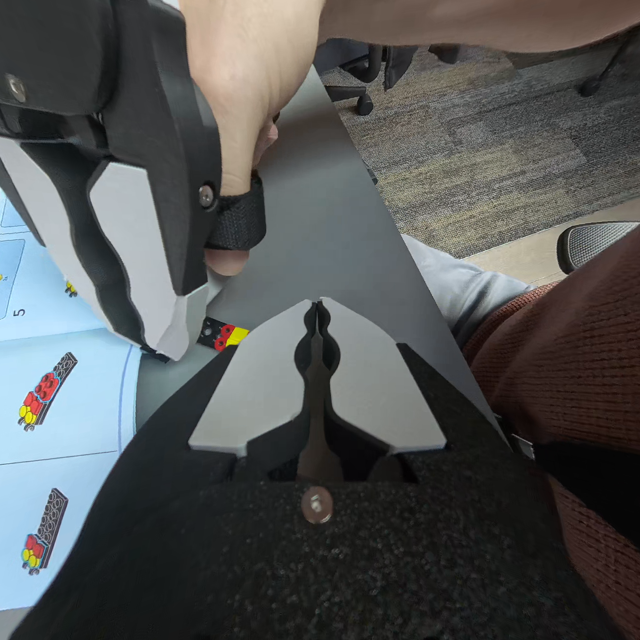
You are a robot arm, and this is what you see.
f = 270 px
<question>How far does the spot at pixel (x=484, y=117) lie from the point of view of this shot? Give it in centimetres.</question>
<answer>117.8 centimetres.</answer>
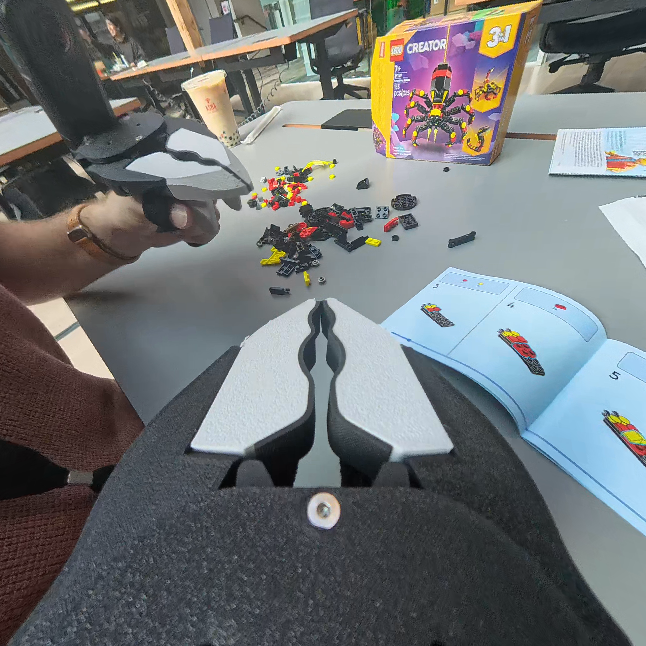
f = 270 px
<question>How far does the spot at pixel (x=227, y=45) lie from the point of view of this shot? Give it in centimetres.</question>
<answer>253.0 centimetres.</answer>
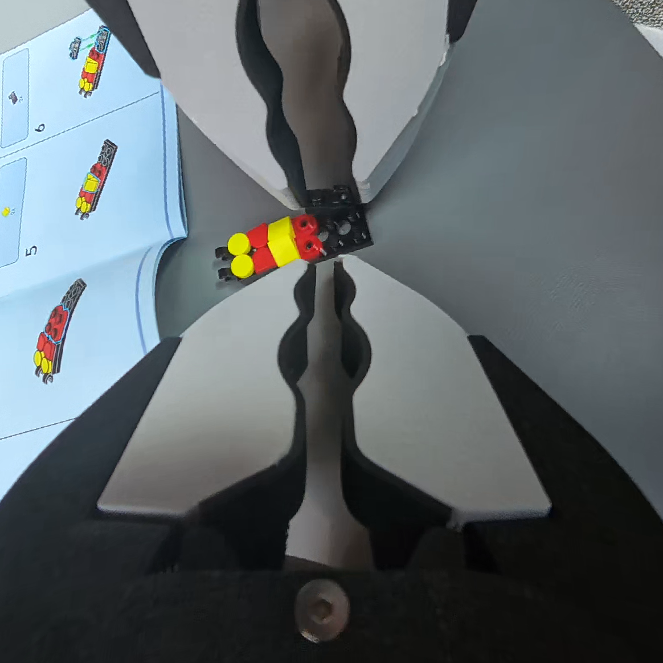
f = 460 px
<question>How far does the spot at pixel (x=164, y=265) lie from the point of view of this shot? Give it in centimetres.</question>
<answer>17.5 centimetres.</answer>
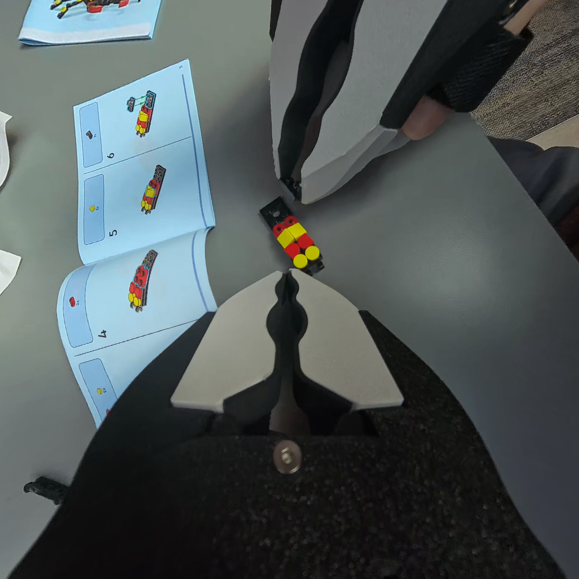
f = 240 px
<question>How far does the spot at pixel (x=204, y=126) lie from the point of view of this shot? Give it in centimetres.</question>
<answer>17.2 centimetres.</answer>
